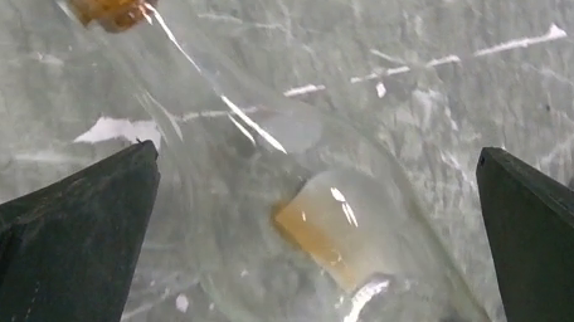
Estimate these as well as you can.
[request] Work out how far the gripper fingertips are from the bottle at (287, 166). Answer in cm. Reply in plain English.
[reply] Approximately 11.6 cm.
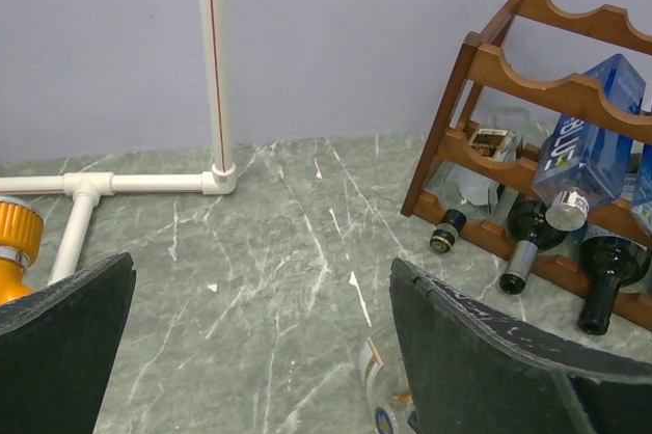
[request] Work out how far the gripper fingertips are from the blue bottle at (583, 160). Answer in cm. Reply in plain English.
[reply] Approximately 43.0 cm.
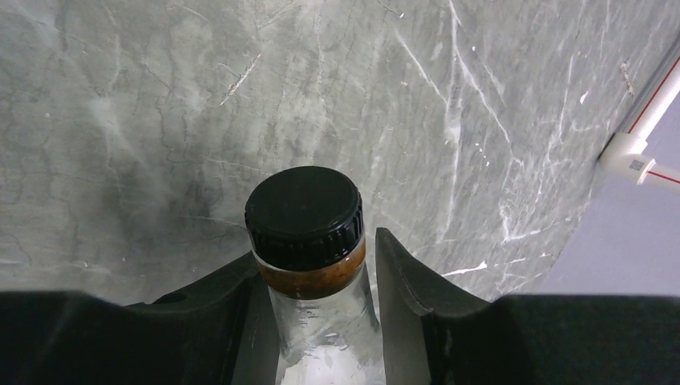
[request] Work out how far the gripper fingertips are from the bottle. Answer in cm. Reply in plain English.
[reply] Approximately 6.0 cm.
